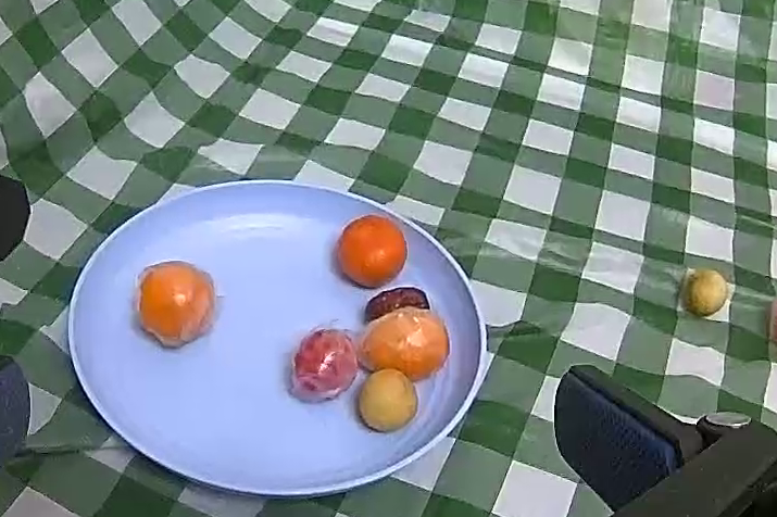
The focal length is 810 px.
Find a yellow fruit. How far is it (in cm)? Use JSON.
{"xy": [704, 292], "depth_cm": 41.3}
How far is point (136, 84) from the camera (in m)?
0.523
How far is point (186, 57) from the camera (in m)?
0.566
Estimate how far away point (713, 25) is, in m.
0.595
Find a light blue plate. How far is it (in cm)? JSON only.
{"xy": [212, 426], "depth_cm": 35.2}
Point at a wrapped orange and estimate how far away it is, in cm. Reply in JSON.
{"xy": [176, 301], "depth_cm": 37.2}
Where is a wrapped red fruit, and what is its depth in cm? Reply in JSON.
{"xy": [323, 365], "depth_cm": 35.7}
